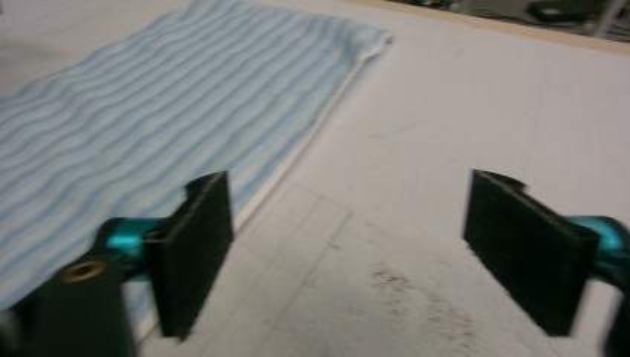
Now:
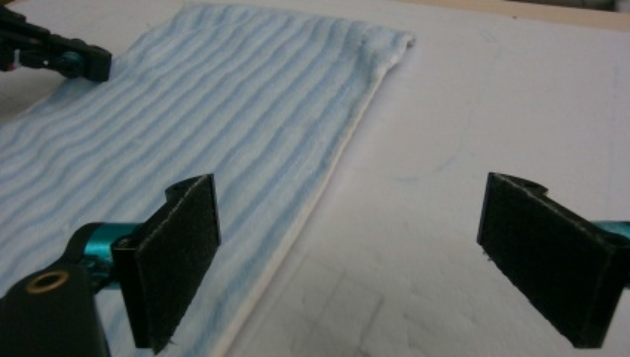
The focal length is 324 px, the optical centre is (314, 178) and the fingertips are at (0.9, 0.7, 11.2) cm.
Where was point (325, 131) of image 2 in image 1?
[315, 99]
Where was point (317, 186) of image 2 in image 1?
[305, 136]
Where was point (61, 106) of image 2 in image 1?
[86, 69]
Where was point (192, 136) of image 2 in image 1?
[203, 97]
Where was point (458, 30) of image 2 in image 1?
[429, 32]
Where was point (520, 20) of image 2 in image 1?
[480, 29]
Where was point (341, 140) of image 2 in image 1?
[327, 104]
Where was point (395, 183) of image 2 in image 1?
[368, 138]
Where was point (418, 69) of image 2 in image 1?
[394, 59]
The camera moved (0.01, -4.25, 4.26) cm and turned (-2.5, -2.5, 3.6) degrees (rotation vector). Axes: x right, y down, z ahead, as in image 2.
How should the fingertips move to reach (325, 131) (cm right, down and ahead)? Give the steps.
Same point in image 1: (315, 99)
Lens distortion: small
Without the rotation = (315, 99) rotated by (2.5, 2.5, -3.6) degrees = (324, 83)
Parallax in y = 83 - 131 = -48 px
Pixels from centre = 83 - 178 = -95 px
Depth = (focal length · move down - pixels from centre · move ahead) / parallax = (324 · (-4.25) - (-95) · 4.26) / (-48) = (-1377 - (-404.7)) / (-48) = -972.3 / (-48) = 20.3 cm
Right of the camera = (x - centre x) · depth / focal length = (325 - 314) · 20.3 / 324 = 0.7 cm
Down from the camera = (y - centre y) · depth / focal length = (131 - 178) · 20.3 / 324 = -2.9 cm
From the fingertips = (right, down, depth) - fingertips = (0.7, -2.9, 20.3) - (0.9, 0.7, 11.2) = (-0.2, -3.6, 9.1) cm
Is that point where the fingertips would close? no
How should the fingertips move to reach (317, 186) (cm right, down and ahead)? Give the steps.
Same point in image 1: (305, 136)
Lens distortion: small
Without the rotation = (305, 136) rotated by (2.5, 2.5, -3.6) degrees = (316, 122)
Parallax in y = 122 - 186 = -64 px
Pixels from centre = 122 - 178 = -56 px
Depth = (focal length · move down - pixels from centre · move ahead) / parallax = (324 · (-4.25) - (-56) · 4.26) / (-64) = (-1377 - (-238.56)) / (-64) = -1138.44 / (-64) = 17.8 cm
Right of the camera = (x - centre x) · depth / focal length = (317 - 314) · 17.8 / 324 = 0.2 cm
Down from the camera = (y - centre y) · depth / focal length = (186 - 178) · 17.8 / 324 = 0.4 cm
From the fingertips = (right, down, depth) - fingertips = (0.2, 0.4, 17.8) - (0.9, 0.7, 11.2) = (-0.7, -0.3, 6.6) cm
Is that point where the fingertips would close? no
